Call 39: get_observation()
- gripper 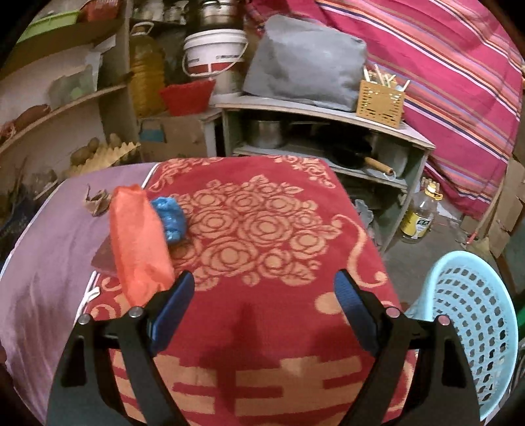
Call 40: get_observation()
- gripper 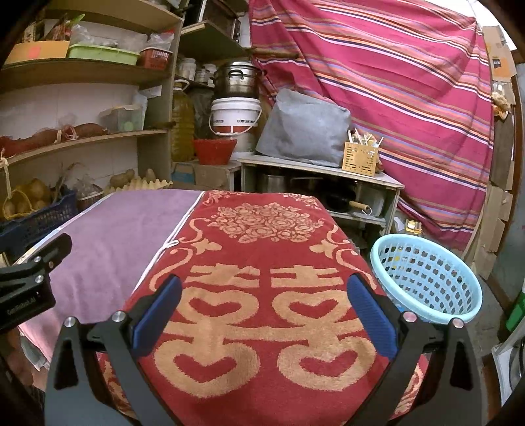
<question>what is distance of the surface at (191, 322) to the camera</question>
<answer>184 millimeters</answer>
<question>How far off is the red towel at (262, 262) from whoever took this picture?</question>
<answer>300 millimeters</answer>
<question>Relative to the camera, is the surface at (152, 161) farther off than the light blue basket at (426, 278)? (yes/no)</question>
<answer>yes</answer>
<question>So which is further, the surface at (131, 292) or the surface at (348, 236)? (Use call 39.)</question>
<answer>the surface at (348, 236)</answer>
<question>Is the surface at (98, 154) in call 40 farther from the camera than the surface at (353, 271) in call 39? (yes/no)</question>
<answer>yes</answer>
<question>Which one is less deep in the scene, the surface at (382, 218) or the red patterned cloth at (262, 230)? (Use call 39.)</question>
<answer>the red patterned cloth at (262, 230)</answer>
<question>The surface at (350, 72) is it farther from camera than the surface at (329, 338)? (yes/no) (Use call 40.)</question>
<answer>yes</answer>
